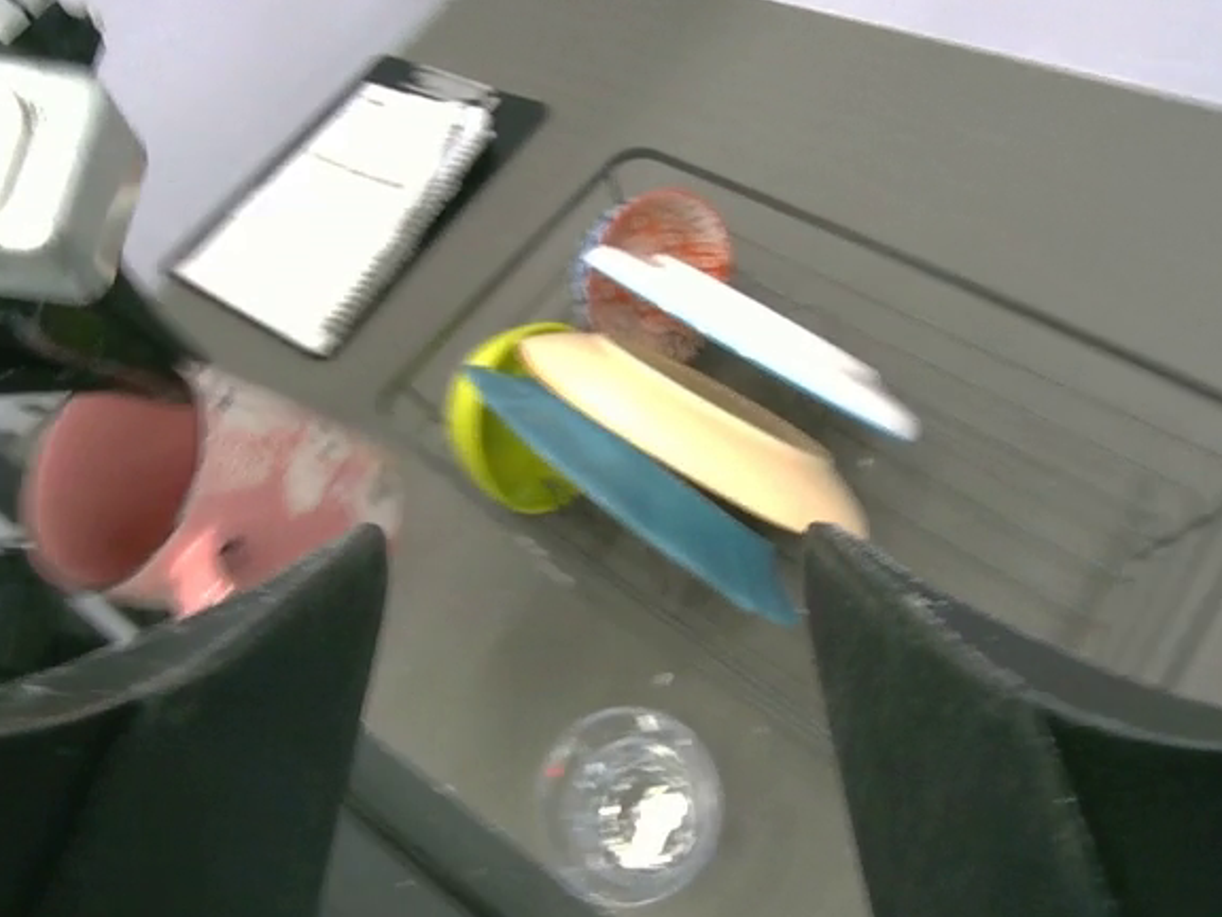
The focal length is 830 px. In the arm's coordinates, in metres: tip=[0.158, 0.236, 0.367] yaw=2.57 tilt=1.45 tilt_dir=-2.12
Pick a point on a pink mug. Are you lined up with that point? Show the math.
Pink mug: pixel (117, 453)
Where the gripper would land, going straight down: (715, 818)
Error right in the image: about -0.207 m
Error up in the image: about 0.100 m
Image right, in the arm's axes = (cos(yaw), sin(yaw)) = (cos(2.57), sin(2.57)) = (-0.841, 0.541)
Image up, in the arm's axes = (-sin(yaw), cos(yaw)) = (-0.541, -0.841)
Move = error right * image right + error up * image up = -0.207 * (-0.841, 0.541) + 0.100 * (-0.541, -0.841) = (0.120, -0.196) m
Target = tip + move = (0.158, 0.236) + (0.120, -0.196) = (0.278, 0.040) m
Distance to move = sqrt(0.120^2 + (-0.196)^2) = 0.230 m
Lined up (within 0.02 m)? 0.230 >= 0.02, so no
